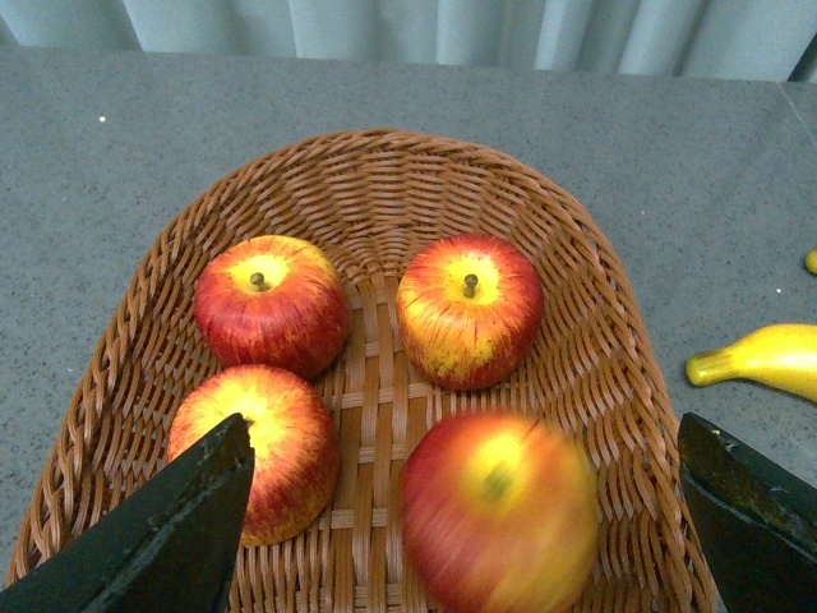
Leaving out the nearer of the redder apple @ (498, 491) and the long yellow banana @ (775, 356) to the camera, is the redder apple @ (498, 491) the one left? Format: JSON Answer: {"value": "no"}
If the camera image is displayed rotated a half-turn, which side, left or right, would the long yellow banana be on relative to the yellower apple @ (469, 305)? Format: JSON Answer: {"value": "left"}
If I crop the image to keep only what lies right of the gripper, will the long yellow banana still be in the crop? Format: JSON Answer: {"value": "yes"}
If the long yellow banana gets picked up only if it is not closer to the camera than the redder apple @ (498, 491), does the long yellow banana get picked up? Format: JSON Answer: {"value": "yes"}
